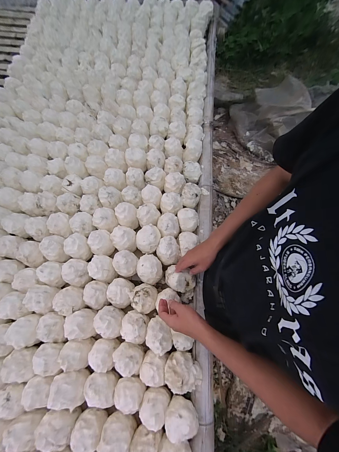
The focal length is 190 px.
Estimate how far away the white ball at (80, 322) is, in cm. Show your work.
Edge pixels: (64, 332), (96, 332)
Physical size ≈ 9.9 cm
Apparent size = 96 - 64 = 32 px
Depth = focal length × physical size / apparent size = 190 × 9.9 / 32 = 58.8 cm
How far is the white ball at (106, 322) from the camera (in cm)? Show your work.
Edge pixels: (109, 305), (109, 339)
Physical size ≈ 10.3 cm
Apparent size = 339 - 305 = 34 px
Depth = focal length × physical size / apparent size = 190 × 10.3 / 34 = 57.6 cm
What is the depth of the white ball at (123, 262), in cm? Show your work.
Edge pixels: (125, 250), (125, 278)
Physical size ≈ 9.5 cm
Apparent size = 278 - 250 = 28 px
Depth = focal length × physical size / apparent size = 190 × 9.5 / 28 = 64.5 cm
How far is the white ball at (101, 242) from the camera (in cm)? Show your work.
Edge pixels: (87, 243), (112, 243)
Physical size ≈ 9.0 cm
Apparent size = 112 - 87 = 25 px
Depth = focal length × physical size / apparent size = 190 × 9.0 / 25 = 68.4 cm
